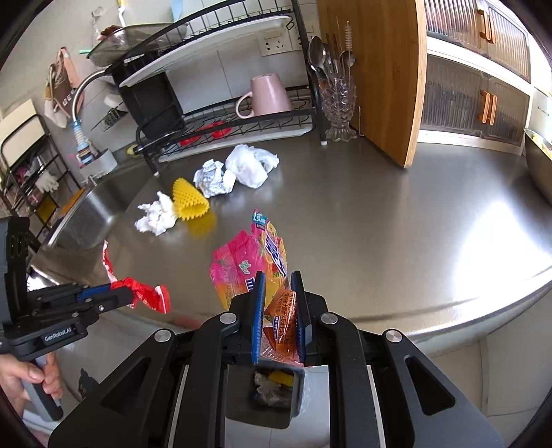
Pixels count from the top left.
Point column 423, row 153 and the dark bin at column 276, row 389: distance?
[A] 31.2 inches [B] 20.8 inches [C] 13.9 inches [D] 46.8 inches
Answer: A
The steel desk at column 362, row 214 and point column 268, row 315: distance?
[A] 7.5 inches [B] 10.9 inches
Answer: A
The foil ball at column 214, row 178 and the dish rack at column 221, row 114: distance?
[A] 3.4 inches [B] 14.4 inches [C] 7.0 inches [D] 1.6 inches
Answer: B
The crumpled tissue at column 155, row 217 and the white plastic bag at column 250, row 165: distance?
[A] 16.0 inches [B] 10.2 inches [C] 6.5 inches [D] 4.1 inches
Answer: C
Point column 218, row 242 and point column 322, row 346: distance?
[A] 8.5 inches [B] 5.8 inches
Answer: A
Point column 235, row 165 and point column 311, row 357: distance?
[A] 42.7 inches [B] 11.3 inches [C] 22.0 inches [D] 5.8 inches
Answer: B
